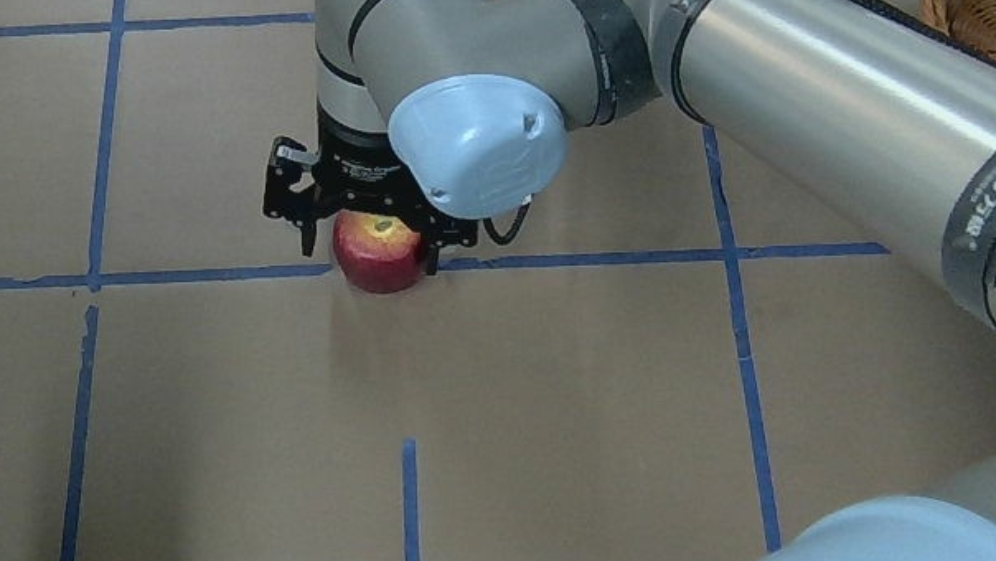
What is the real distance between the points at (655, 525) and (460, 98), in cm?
39.5
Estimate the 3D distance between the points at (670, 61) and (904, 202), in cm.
16.1
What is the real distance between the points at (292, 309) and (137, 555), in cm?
21.0
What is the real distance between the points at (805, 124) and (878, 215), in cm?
5.1
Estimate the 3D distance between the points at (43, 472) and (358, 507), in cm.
23.0
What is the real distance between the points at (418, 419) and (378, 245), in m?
0.129
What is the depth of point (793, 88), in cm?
45.9
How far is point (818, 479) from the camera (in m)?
0.799
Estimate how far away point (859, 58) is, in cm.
44.1
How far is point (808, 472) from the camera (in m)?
0.802
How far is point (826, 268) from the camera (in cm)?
86.7
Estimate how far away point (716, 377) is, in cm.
83.4
